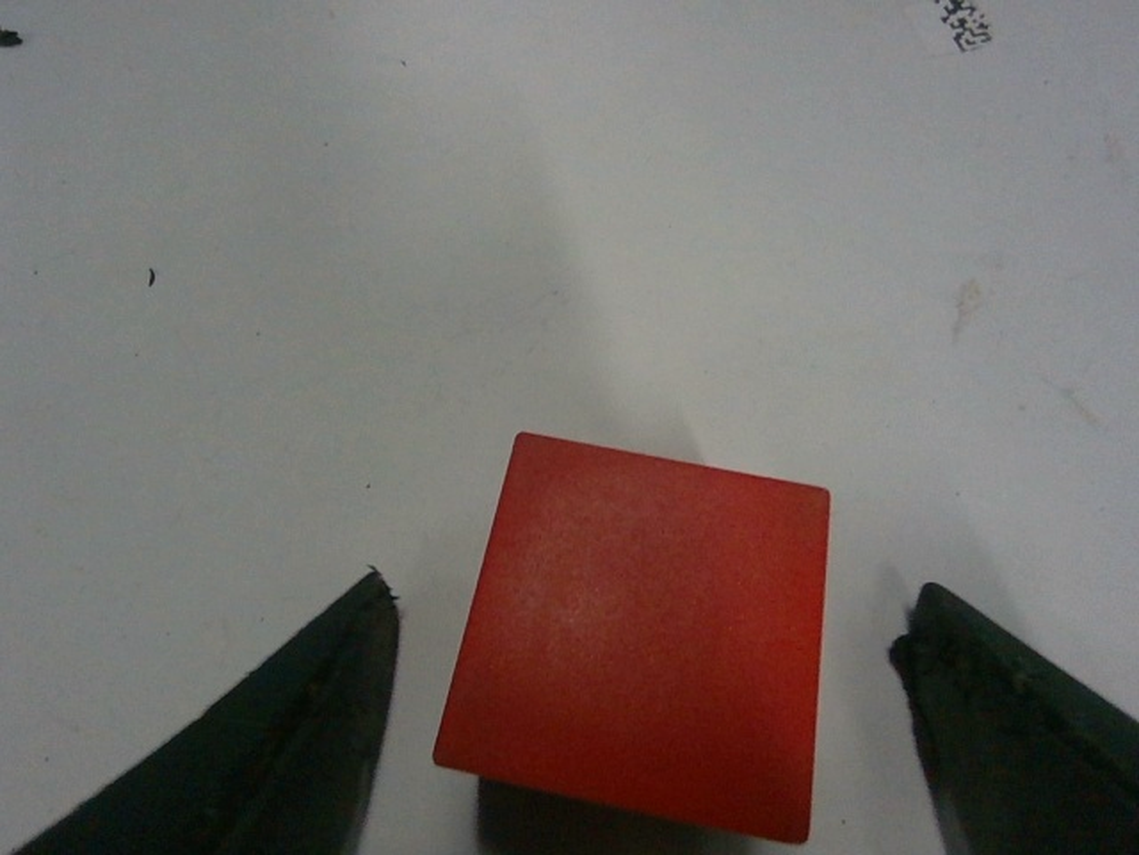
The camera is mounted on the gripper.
the white table distance to camera	13.8 centimetres.
the magnetic block width across	3.9 centimetres.
the magnetic block z-depth	7.9 centimetres.
